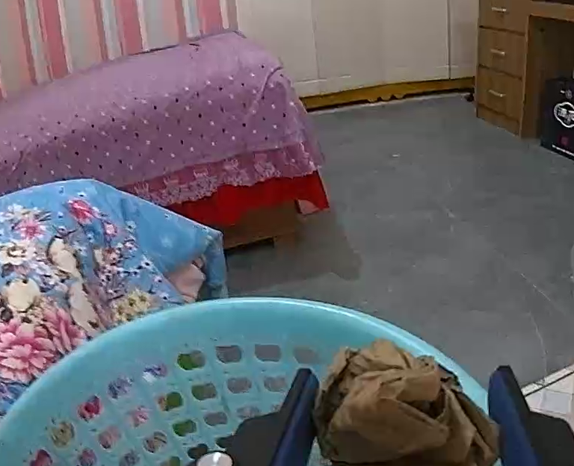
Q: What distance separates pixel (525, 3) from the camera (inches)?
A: Approximately 59.2 in.
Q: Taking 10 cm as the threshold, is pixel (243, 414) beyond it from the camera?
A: yes
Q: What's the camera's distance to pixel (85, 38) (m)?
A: That's 2.578 m.
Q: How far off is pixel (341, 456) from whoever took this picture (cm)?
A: The depth is 9.6 cm.
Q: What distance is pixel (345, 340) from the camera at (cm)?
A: The depth is 22.3 cm.
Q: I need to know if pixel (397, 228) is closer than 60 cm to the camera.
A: no
